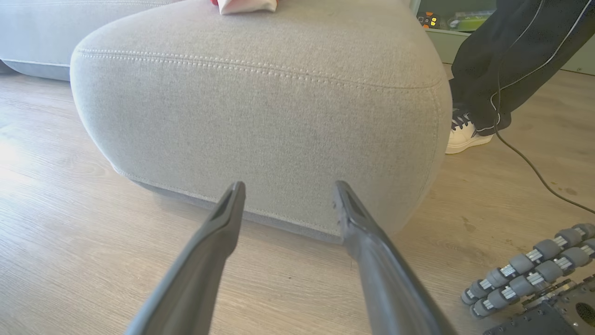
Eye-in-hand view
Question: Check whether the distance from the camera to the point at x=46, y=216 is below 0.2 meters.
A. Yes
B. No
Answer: B.

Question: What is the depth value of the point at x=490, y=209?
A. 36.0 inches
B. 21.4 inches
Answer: B.

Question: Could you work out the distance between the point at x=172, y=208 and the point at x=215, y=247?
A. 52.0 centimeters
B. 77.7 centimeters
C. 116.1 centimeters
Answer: A.

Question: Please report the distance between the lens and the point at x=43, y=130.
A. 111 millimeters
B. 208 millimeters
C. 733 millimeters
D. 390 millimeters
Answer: C.

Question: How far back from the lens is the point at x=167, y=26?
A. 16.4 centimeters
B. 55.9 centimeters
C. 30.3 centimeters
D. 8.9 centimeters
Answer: C.

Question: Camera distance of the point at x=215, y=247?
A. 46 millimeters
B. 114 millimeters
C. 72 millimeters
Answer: C.

